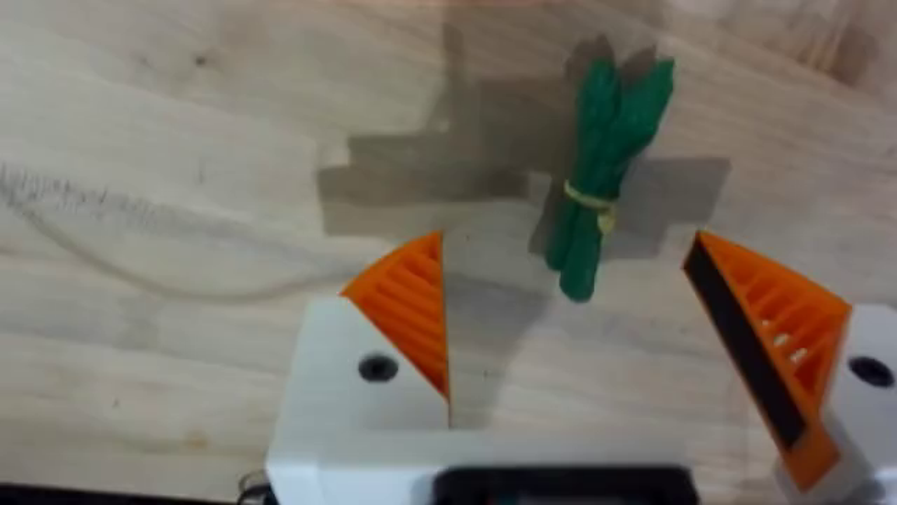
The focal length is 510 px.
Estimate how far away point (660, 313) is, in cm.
27.5
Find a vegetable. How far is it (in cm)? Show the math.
Location: (603, 177)
Edge pixels: (553, 270), (630, 77)
Size in pixels = √((630 − 553)² + (270 − 77)²) = 208 px
True size ≈ 9.0 cm
Distance = focal length × true size ÷ size in pixels = 510 × 9.0 ÷ 208 = 22.1 cm
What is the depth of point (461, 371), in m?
0.282
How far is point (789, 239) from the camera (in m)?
0.260
